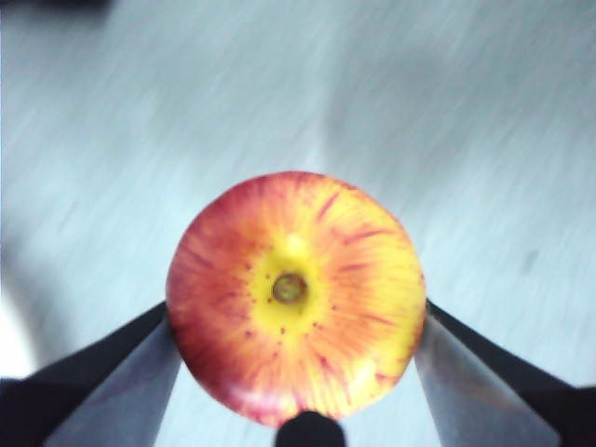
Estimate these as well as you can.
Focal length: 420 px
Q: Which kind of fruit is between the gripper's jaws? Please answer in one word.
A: Apple
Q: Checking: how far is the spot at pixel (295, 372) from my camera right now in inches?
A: 3.8
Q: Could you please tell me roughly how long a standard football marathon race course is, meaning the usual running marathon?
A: A standard marathon is about 42.2 kilometres long.
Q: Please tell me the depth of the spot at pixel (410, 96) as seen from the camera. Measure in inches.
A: 7.9
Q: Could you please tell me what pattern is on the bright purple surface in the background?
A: The surface is greyish, not purple.
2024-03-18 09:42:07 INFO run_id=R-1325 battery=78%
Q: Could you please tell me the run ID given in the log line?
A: R-1325
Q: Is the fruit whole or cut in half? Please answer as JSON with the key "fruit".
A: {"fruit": "whole"}
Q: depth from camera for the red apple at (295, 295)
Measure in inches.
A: 3.9
